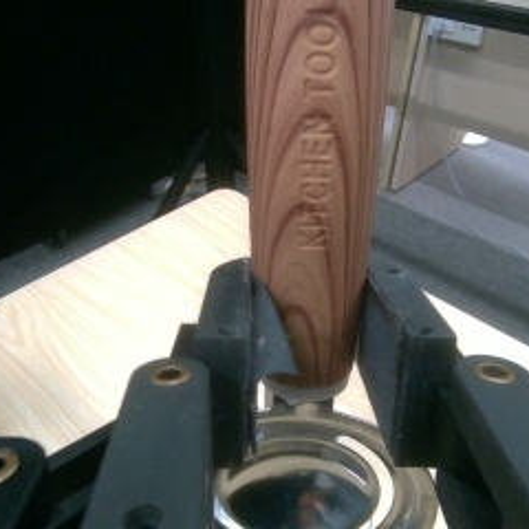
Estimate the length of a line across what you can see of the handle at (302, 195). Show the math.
True size ~ 2.3 cm
Edge pixels: (250, 195), (375, 195)
Apparent size = 375 - 250 = 125 px
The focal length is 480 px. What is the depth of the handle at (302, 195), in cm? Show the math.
Distance from the camera = focal length * true size / apparent size = 480 * 2.3 / 125 = 8.8 cm
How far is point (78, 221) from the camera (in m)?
1.51
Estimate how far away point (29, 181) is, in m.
1.32
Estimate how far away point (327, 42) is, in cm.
7.7
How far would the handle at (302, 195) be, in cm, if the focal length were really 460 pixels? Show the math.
Distance from the camera = focal length * true size / apparent size = 460 * 2.3 / 125 = 8.5 cm
